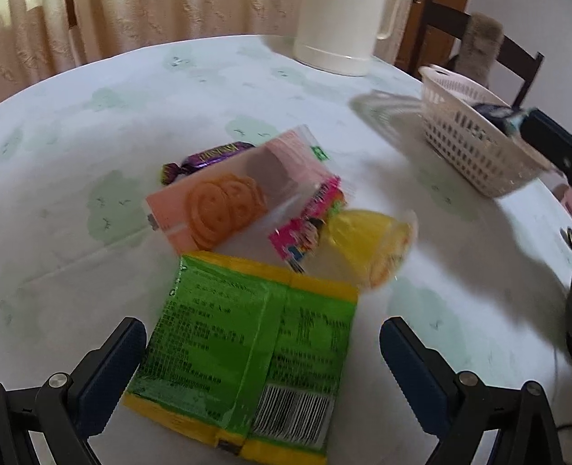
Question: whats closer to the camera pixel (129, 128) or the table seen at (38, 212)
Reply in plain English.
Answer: The table seen at (38, 212), by the look of it.

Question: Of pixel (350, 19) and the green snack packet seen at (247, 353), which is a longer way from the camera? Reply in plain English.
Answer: I think pixel (350, 19).

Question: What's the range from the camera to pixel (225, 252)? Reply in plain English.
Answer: It's about 5.8 inches away.

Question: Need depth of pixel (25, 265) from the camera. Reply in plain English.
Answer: It's about 4.6 inches away.

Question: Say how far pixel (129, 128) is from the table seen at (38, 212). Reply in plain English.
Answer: It comes to 4.3 inches.

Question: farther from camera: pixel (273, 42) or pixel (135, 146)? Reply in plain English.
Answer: Pixel (273, 42) is farther.

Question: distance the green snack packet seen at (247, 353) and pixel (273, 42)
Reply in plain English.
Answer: They're about 18.3 inches apart.

